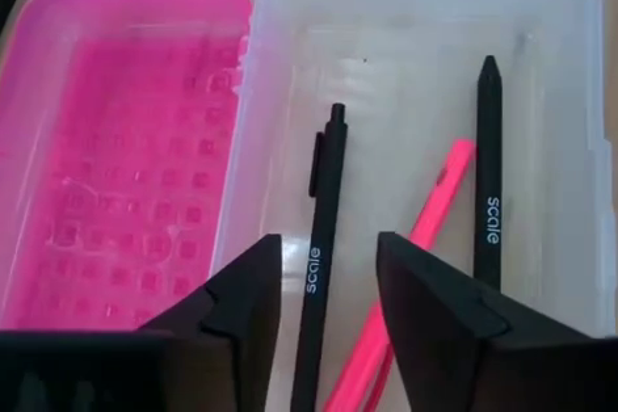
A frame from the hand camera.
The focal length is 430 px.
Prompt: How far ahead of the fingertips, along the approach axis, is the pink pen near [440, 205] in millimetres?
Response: 59 mm.

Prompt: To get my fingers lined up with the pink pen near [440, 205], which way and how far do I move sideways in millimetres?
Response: 49 mm right.

